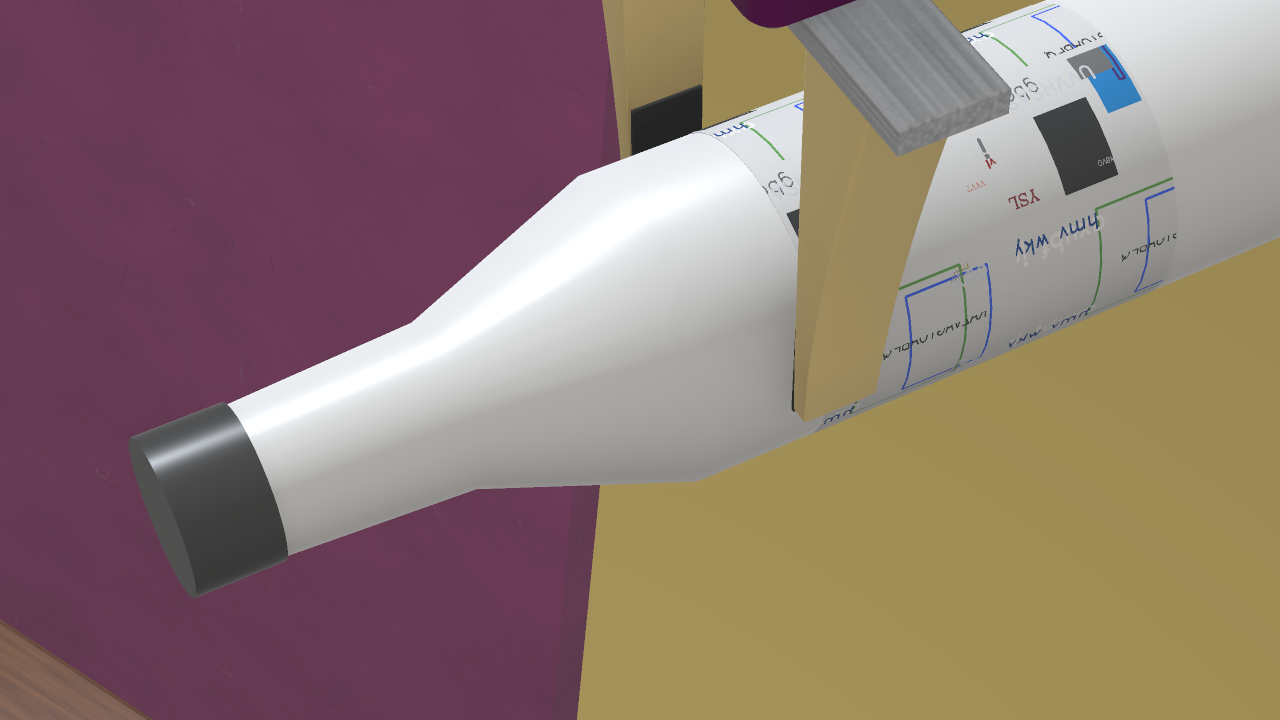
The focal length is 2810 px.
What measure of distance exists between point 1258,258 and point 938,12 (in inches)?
60.17

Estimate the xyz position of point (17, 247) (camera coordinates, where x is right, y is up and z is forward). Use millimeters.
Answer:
(-259, 47, 1166)

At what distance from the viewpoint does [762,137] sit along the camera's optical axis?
50.5 cm

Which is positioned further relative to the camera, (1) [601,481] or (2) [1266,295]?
(2) [1266,295]

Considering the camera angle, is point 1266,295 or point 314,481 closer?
point 314,481

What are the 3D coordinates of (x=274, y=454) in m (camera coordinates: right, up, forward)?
(-0.062, -0.016, 0.478)

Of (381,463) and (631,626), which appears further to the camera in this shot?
(631,626)

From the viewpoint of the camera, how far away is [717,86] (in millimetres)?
1977

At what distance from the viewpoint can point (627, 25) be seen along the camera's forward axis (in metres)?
0.504

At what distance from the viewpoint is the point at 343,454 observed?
481mm

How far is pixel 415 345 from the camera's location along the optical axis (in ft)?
1.610

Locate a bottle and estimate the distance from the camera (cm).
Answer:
(703, 291), 48.7 cm

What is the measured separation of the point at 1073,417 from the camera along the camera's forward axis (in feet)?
5.939

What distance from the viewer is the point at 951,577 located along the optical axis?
172.4 cm

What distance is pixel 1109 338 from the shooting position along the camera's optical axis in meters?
1.855

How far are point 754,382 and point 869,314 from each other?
0.085 ft
